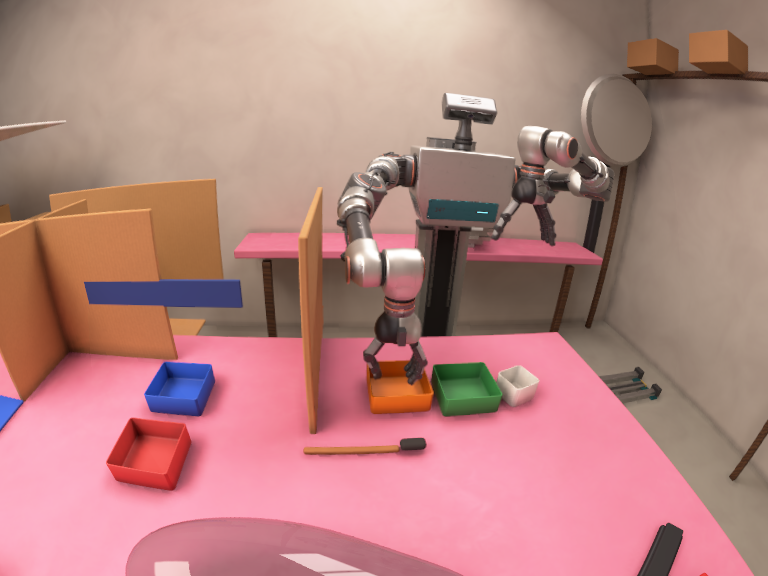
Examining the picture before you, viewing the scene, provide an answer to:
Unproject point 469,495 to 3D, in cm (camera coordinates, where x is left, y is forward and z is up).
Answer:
(-14.7, 57.2, -35.8)

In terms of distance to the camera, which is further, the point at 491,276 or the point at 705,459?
the point at 491,276

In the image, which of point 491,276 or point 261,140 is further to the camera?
point 491,276

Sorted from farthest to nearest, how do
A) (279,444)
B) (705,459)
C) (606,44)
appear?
(606,44), (705,459), (279,444)

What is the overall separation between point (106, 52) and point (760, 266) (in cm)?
411.6

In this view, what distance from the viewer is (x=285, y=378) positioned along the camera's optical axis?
0.852m

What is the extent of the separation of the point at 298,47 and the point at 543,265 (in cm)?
218.9

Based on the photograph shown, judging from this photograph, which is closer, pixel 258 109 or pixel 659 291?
pixel 258 109

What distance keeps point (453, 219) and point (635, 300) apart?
2.069m

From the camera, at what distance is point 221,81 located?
185.5 cm

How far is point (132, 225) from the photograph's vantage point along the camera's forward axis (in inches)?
28.33

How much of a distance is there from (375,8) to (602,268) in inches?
93.72

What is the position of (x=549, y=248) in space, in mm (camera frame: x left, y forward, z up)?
(-1092, 2318, 261)

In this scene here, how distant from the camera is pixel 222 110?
1.928 meters

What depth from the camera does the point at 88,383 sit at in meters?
0.723

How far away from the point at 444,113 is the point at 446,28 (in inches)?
47.51

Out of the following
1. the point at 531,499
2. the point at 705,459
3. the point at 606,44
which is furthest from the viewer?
the point at 606,44

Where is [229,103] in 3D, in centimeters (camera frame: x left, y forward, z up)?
(91.2, 191.7, 109.0)

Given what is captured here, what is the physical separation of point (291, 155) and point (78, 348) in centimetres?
162.7

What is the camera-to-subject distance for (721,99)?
1439mm

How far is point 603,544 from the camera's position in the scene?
1.468 feet

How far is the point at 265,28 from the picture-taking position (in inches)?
69.25

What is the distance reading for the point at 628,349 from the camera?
7.967 feet
